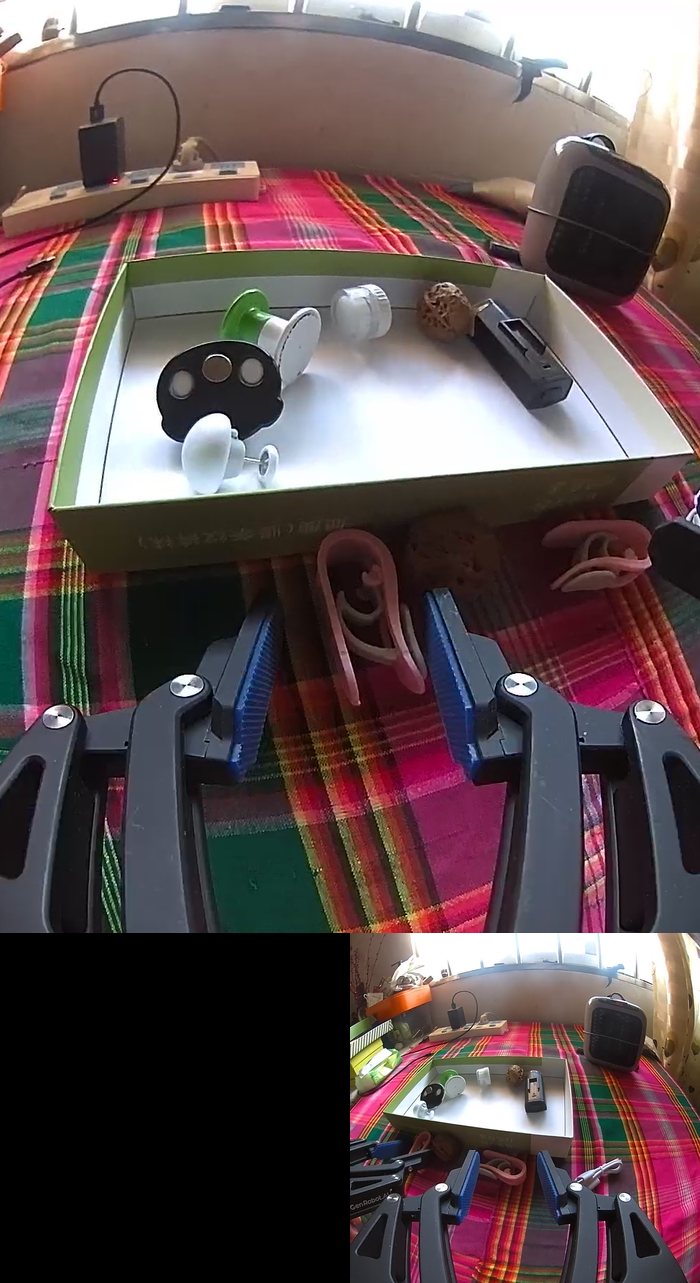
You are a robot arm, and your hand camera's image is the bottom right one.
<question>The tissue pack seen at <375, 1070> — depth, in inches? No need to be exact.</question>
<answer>11 in.</answer>
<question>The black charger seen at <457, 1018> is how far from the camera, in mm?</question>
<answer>432 mm.</answer>
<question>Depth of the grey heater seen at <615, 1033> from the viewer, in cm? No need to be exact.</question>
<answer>24 cm.</answer>
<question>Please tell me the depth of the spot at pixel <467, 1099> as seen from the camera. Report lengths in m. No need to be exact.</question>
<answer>0.24 m.</answer>
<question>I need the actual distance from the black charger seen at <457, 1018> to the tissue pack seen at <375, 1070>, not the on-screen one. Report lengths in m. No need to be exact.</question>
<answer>0.28 m.</answer>
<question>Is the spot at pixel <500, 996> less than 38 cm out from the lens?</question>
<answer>No.</answer>
